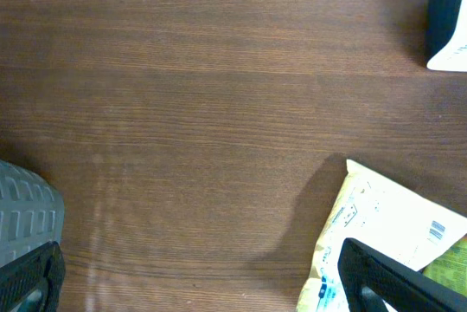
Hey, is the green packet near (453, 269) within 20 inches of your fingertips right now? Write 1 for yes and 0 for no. 1
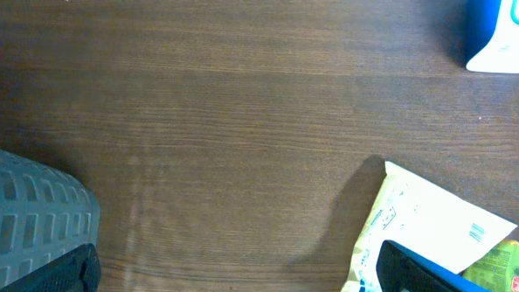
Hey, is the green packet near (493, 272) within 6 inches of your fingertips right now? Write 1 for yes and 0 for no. 0
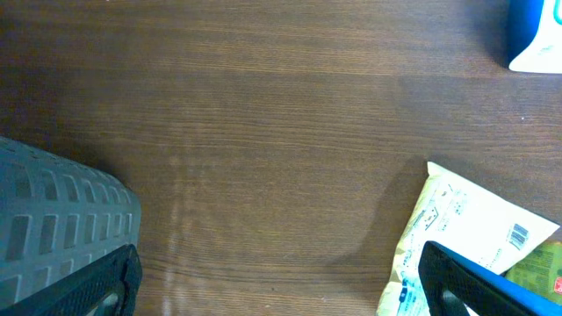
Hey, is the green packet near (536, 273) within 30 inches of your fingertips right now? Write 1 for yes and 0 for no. 1
